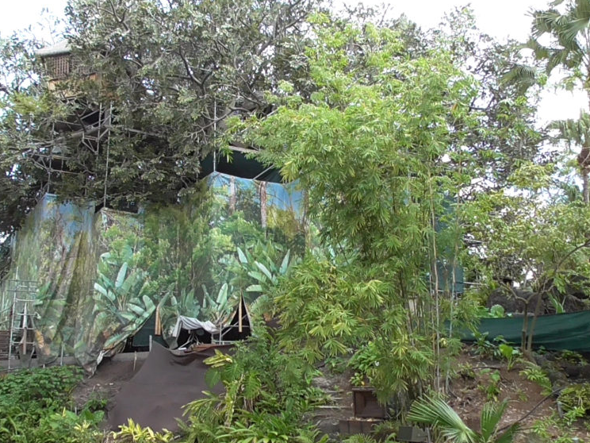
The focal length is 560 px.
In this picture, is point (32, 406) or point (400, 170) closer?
point (400, 170)

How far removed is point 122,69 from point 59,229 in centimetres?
506

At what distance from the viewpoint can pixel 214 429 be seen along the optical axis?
835cm

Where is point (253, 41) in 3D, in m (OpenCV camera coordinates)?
(-1.01, -4.32, 13.51)

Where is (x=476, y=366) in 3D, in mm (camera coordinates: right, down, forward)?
(3451, 2755, 11010)

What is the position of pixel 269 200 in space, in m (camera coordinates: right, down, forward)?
(-0.68, -0.55, 14.73)

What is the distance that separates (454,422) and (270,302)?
3.65m

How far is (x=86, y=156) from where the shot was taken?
1524cm

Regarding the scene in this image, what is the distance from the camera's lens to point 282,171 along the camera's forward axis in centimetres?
732

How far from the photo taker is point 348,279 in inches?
281

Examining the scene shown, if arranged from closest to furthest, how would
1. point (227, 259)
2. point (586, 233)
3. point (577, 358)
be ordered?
1. point (586, 233)
2. point (577, 358)
3. point (227, 259)

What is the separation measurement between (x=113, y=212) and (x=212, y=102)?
13.9 feet

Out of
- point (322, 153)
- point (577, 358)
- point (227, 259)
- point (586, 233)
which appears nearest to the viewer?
point (322, 153)

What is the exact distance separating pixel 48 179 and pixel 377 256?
1129 centimetres

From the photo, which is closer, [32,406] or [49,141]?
[32,406]

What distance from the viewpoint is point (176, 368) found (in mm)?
10760

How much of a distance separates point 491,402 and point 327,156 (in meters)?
4.18

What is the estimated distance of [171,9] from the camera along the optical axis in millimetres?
13177

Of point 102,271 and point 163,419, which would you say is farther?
point 102,271

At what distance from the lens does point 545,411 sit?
8978 millimetres

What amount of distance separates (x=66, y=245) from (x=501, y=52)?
13.0 m

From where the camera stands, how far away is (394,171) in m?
7.60

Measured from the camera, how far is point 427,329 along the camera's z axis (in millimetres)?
7843
